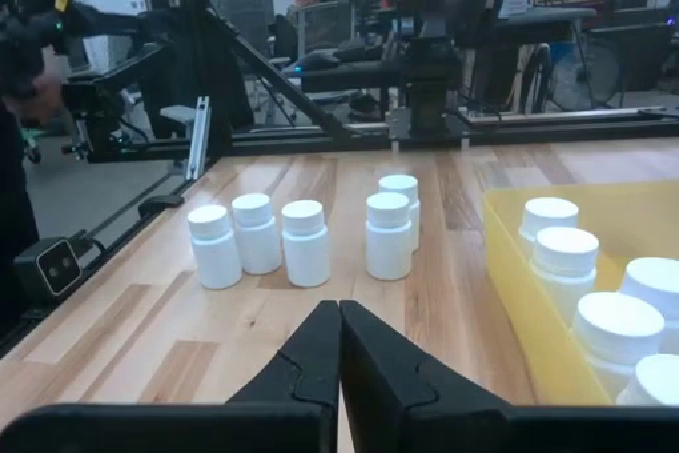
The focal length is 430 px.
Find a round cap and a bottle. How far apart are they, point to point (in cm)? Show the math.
Round cap: pixel (252, 207), depth ≈ 38.7 cm
Bottle: pixel (213, 241), depth ≈ 38.0 cm
Difference in the image plane ≈ 4.5 cm
Depth difference = 38.7 - 38.0 = 0.7 cm
Distance = √(difference in the image plane² + depth difference²) = √(4.5² + 0.7²) = 4.6 cm
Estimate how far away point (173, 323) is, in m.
0.37
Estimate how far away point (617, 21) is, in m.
3.11
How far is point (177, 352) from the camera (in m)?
0.33
